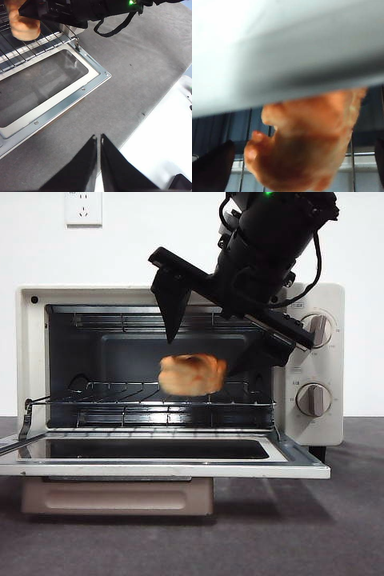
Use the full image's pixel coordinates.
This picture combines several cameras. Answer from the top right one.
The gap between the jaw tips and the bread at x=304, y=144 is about 6 millimetres.
